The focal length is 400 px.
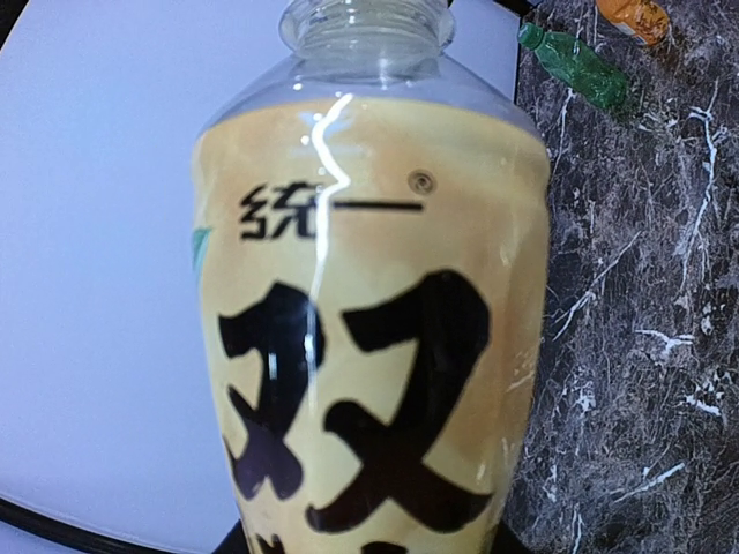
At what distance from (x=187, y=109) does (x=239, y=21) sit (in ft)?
0.603

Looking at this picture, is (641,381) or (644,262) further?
(644,262)

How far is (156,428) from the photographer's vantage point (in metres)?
0.508

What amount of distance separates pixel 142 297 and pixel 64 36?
48.1cm

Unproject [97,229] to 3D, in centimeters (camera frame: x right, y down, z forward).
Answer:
(-38.3, -7.2, 48.9)

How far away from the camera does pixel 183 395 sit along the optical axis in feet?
1.713

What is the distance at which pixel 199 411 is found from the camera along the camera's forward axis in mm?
528

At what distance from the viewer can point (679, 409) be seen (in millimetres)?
259

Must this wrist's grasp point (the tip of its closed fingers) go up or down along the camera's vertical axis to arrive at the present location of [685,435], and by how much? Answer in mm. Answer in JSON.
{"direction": "down", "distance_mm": 83}

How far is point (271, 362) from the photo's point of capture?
0.047 m

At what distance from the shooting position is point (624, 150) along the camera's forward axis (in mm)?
387

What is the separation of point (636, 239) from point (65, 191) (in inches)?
29.71

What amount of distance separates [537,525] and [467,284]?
1.548 feet

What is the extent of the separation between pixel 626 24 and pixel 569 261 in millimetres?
311

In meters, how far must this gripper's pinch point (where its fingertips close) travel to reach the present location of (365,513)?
0.052

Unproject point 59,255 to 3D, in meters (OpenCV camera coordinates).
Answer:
(-0.445, -0.034, 0.470)

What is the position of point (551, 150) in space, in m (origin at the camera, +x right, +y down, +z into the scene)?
(0.286, -0.191, 0.524)

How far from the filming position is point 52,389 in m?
0.461

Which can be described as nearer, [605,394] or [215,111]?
[605,394]

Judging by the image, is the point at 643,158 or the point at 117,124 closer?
the point at 643,158

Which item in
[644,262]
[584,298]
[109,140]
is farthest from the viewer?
[109,140]

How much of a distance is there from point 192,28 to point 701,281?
0.764 meters

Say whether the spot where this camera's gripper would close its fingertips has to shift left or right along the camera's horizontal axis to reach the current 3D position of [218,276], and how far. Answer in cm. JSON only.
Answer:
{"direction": "left", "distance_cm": 2.1}

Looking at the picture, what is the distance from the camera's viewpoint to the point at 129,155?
0.502 m

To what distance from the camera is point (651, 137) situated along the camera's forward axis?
1.135 ft

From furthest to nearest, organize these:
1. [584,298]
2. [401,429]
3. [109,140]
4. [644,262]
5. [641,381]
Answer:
[109,140]
[584,298]
[644,262]
[641,381]
[401,429]

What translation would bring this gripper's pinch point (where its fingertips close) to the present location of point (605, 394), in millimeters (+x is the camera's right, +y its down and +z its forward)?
(255, 67, 256)
